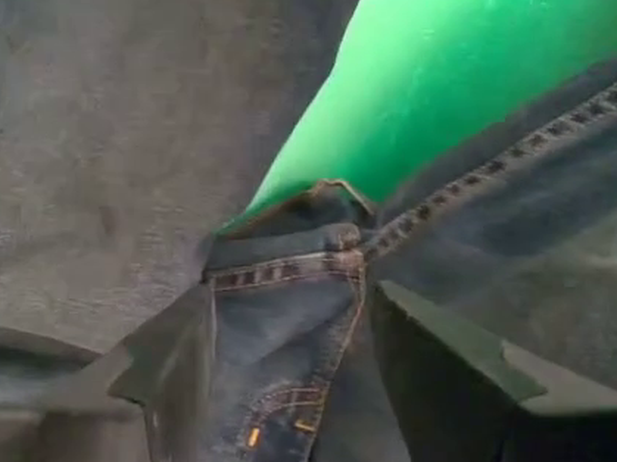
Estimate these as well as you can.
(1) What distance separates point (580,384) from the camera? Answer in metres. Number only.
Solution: 0.068
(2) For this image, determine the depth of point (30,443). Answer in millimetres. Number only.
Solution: 32
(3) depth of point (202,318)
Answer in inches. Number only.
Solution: 3.4
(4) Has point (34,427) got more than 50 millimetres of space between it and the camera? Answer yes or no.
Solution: no
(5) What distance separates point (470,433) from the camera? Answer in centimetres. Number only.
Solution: 7.2
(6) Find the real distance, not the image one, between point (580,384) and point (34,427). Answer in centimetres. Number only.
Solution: 6.6
